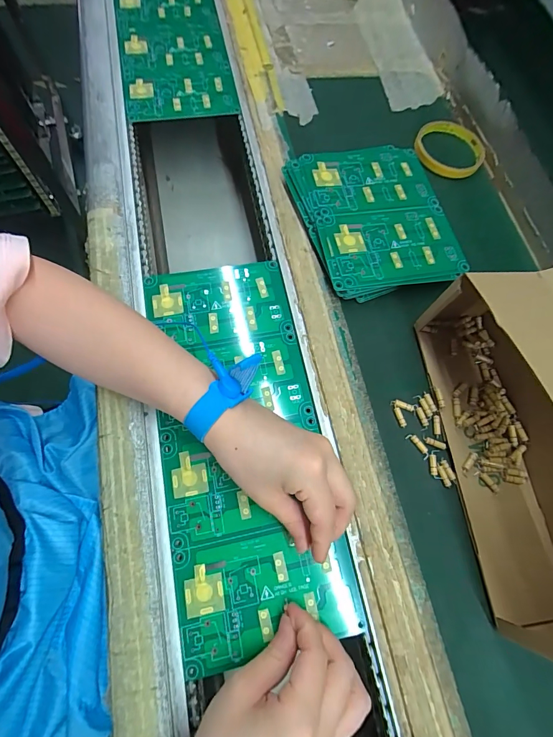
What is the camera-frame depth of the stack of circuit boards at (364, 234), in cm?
38.5
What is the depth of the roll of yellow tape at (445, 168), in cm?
44.1
